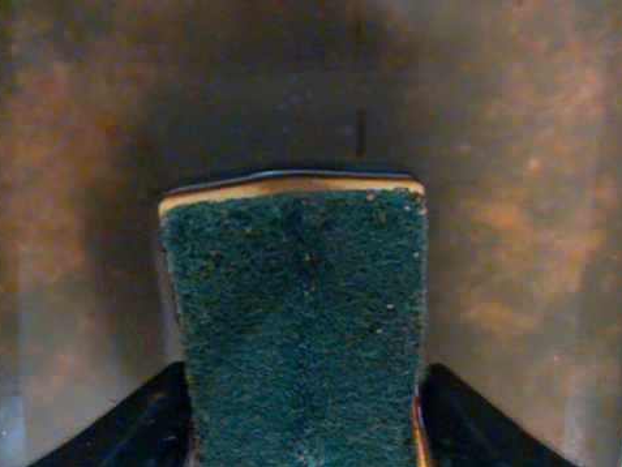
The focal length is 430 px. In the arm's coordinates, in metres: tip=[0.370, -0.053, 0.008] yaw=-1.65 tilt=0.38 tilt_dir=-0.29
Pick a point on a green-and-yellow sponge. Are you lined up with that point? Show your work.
Green-and-yellow sponge: pixel (297, 325)
Where the gripper would land: (302, 385)
Error right in the picture ≈ -0.001 m
Error up in the picture ≈ 0.018 m
Picture right, in the arm's axes = (cos(yaw), sin(yaw)) = (cos(-1.65), sin(-1.65)) = (-0.079, -0.997)
Picture up, in the arm's axes = (-sin(yaw), cos(yaw)) = (0.997, -0.079)
Move = error right * picture right + error up * picture up = -0.001 * (-0.079, -0.997) + 0.018 * (0.997, -0.079) = (0.018, 0.000) m
New position = tip + move = (0.370, -0.053) + (0.018, 0.000) = (0.388, -0.053) m
Length of the move = sqrt(0.018^2 + 0.000^2) = 0.018 m
Lined up (within 0.02 m)? 0.018 < 0.02, so yes
